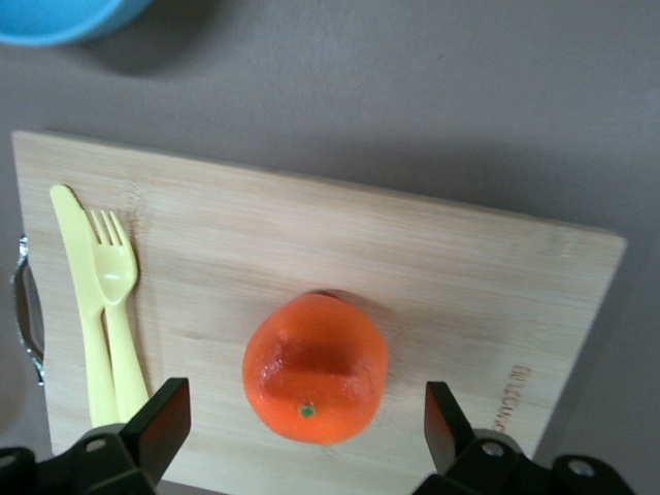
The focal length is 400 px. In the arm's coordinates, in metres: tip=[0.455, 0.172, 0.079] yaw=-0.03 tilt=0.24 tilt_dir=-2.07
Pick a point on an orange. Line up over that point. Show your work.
Orange: at (315, 360)
Where the gripper would land: (316, 372)
Error right in the image ~ 0.000 m
Error up in the image ~ 0.005 m
Image right, in the arm's axes = (cos(yaw), sin(yaw)) = (cos(-0.03), sin(-0.03)) = (1.000, -0.030)
Image up, in the arm's axes = (-sin(yaw), cos(yaw)) = (0.030, 1.000)
Move = error right * image right + error up * image up = 0.000 * (1.000, -0.030) + 0.005 * (0.030, 1.000) = (0.000, 0.005) m
Target = tip + move = (0.455, 0.172) + (0.000, 0.005) = (0.455, 0.177) m
Distance to move = sqrt(0.000**2 + 0.005**2) = 0.005 m
Lined up before moving (within 0.02 m)? 0.005 < 0.02, so yes
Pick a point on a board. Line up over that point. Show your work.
Board: at (482, 298)
Where the gripper would land: (316, 372)
Error right in the image ~ 0.086 m
Error up in the image ~ 0.017 m
Image right, in the arm's axes = (cos(yaw), sin(yaw)) = (cos(-0.03), sin(-0.03)) = (1.000, -0.030)
Image up, in the arm's axes = (-sin(yaw), cos(yaw)) = (0.030, 1.000)
Move = error right * image right + error up * image up = 0.086 * (1.000, -0.030) + 0.017 * (0.030, 1.000) = (0.087, 0.014) m
Target = tip + move = (0.455, 0.172) + (0.087, 0.014) = (0.542, 0.186) m
Distance to move = sqrt(0.087**2 + 0.014**2) = 0.088 m
Lined up before moving (within 0.02 m)? 0.088 >= 0.02, so no
